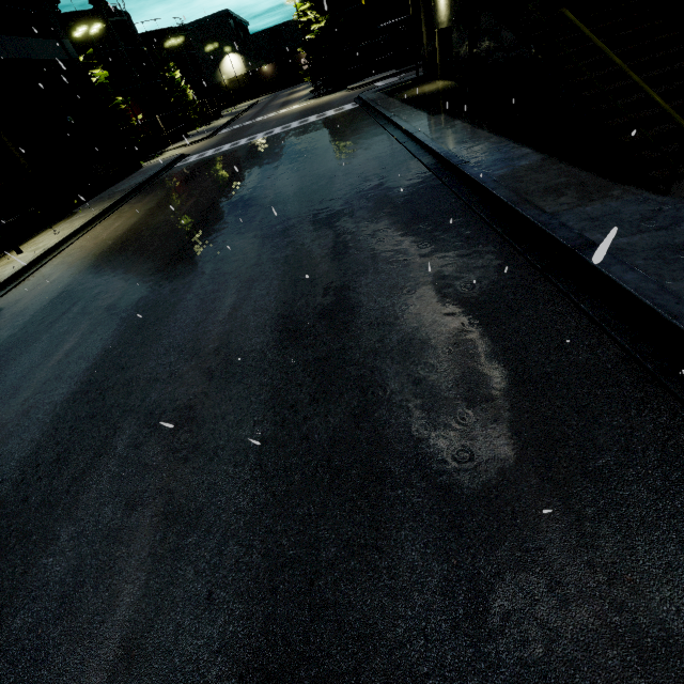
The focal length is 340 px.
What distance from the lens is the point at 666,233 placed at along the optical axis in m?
4.54

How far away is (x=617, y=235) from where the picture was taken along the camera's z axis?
4.79 meters

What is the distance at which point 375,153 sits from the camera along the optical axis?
42.3 ft

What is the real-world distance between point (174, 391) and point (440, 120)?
13558mm

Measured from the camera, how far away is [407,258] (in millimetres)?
6391

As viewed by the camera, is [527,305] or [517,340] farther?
[527,305]

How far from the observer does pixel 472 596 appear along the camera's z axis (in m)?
2.48

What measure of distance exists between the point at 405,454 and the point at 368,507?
2.06ft

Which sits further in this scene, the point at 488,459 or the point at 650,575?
the point at 488,459

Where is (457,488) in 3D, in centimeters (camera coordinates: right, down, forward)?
(104, 132, 307)

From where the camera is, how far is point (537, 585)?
8.00 ft

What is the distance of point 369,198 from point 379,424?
292 inches

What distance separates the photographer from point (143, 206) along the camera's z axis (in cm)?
1712

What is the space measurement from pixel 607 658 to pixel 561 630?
0.80 ft

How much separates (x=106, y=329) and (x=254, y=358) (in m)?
4.45

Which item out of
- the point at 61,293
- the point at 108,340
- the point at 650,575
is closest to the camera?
the point at 650,575

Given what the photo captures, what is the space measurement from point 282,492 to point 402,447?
1.31m

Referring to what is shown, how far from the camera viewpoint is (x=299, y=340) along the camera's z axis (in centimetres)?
536

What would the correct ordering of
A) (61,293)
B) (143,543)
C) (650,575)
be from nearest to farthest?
1. (650,575)
2. (143,543)
3. (61,293)

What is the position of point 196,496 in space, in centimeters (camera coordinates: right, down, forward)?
(-159, 168, 373)

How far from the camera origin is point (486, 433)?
339 centimetres

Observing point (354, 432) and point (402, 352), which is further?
point (402, 352)

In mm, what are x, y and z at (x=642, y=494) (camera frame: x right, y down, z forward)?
(2356, 1192, 2678)
